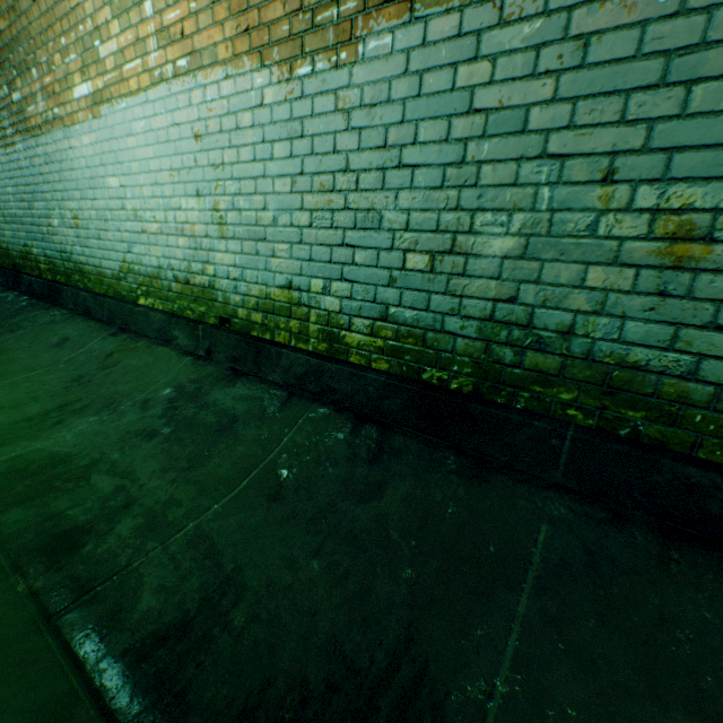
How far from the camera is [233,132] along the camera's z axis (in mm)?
2270

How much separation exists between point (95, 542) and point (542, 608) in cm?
169

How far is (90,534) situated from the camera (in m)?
1.50

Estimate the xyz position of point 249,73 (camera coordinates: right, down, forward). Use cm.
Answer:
(-65, -166, 209)

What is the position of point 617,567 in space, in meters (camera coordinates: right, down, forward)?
(0.86, 0.69, 1.21)

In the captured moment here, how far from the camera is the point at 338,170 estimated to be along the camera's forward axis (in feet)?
6.24

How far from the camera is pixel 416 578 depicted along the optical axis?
51.0 inches

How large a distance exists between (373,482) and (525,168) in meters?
1.45

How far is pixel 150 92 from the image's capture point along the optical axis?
8.66 feet

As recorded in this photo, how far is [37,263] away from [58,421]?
3.82 metres

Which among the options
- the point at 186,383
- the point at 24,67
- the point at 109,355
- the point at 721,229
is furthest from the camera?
the point at 24,67

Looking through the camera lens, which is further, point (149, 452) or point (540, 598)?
point (149, 452)

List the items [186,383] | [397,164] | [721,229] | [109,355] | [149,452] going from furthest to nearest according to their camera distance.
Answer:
[109,355], [186,383], [149,452], [397,164], [721,229]

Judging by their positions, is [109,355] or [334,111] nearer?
[334,111]

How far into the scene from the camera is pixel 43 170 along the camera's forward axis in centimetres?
404

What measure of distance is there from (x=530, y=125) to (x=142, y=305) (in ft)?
11.0

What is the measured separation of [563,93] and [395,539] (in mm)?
1774

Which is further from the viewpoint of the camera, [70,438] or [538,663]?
[70,438]

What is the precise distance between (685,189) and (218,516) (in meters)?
2.14

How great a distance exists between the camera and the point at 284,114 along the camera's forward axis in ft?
6.63

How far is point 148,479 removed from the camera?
1.82 meters

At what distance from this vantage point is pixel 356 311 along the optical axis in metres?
2.03

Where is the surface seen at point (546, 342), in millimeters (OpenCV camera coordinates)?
(774, -78, 1515)
